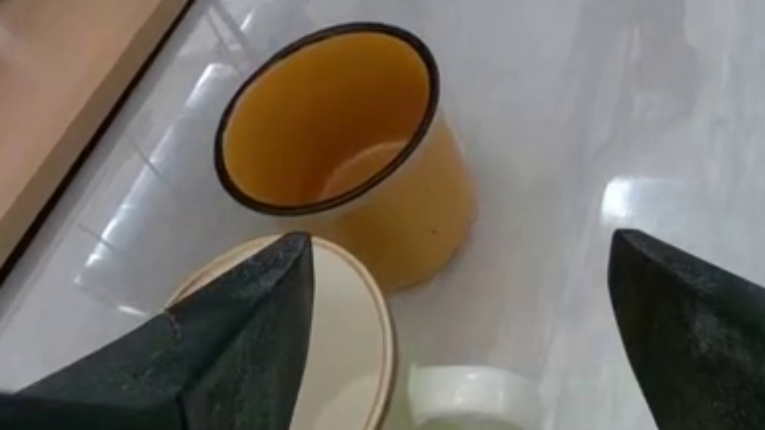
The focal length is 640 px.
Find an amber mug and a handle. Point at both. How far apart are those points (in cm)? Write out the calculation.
Amber mug: at (338, 158), depth ≈ 37.5 cm
Handle: at (474, 397), depth ≈ 19.0 cm
Gap in the image plane ≈ 9.3 cm
Depth gap = 37.5 - 19.0 = 18.5 cm
Straight-line distance = sqrt(gap in the image plane^2 + depth gap^2) = sqrt(9.3^2 + 18.5^2) = 20.7 cm
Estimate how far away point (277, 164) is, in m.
0.340
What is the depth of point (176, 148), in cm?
47.4
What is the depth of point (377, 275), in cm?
31.5
